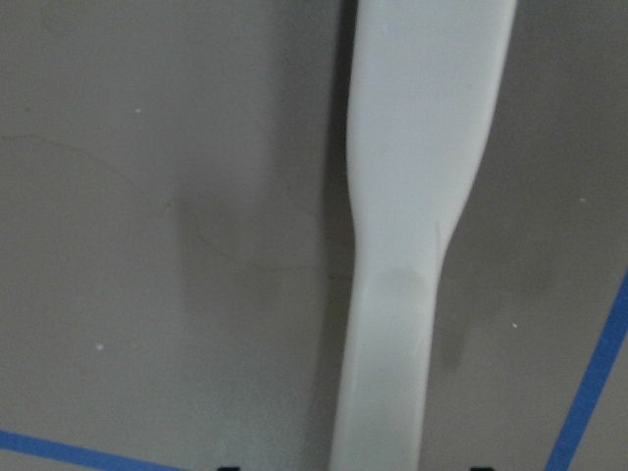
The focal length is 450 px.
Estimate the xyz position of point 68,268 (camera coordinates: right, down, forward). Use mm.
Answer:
(-103, 14, 190)

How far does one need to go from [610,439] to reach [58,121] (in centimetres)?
26.6

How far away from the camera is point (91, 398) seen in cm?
20.5

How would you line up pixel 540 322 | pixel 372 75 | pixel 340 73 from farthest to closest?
pixel 540 322 → pixel 340 73 → pixel 372 75

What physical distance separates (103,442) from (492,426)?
0.579 feet

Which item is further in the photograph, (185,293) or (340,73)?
(185,293)

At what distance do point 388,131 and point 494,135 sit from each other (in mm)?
47

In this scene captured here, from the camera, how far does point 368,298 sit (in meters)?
0.159

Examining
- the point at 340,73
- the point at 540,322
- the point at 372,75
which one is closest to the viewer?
the point at 372,75

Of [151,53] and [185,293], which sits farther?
[185,293]

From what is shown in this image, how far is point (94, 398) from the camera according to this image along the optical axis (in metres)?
0.205

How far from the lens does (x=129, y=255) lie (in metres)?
0.187

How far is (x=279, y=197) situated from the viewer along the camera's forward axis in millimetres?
178

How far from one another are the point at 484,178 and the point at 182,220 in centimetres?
11.9

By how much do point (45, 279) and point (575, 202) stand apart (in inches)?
8.53

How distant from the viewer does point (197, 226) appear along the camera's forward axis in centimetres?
18.3

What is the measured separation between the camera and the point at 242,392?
20.0cm

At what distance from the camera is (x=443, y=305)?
0.186 metres

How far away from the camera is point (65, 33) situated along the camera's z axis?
166 millimetres

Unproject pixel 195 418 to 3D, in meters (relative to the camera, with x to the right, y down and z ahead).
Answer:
(-0.054, 0.083, 0.205)

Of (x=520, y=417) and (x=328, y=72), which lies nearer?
(x=328, y=72)

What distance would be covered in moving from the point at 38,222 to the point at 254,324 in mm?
98

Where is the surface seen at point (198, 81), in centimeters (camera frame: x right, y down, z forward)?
(-4.3, -5.7, 16.9)
